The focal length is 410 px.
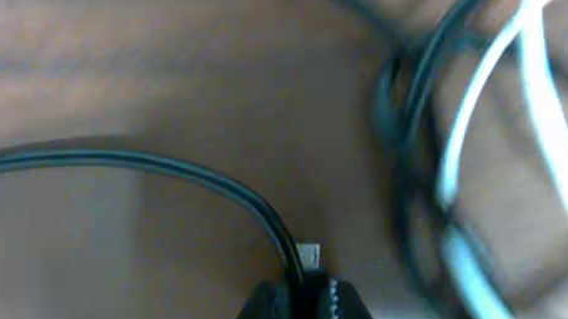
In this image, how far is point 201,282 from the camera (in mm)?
100

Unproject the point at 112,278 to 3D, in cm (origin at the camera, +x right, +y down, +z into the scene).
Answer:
(-4.1, 2.9, 10.0)

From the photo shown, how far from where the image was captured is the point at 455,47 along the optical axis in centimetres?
9.8

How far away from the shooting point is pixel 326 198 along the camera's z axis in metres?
0.099

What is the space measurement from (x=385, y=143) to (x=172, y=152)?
52 millimetres

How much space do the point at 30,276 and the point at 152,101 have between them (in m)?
0.051

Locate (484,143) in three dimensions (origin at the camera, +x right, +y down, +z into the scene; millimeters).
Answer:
(51, -4, 99)

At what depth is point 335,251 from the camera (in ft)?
0.324

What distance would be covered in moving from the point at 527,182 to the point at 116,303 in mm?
106

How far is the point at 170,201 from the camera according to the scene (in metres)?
0.100

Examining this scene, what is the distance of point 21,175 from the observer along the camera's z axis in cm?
10.0

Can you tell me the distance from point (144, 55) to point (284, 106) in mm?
36

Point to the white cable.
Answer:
(554, 151)

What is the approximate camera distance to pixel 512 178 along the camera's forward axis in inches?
3.90

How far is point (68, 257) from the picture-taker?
0.100 m

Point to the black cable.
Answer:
(94, 161)
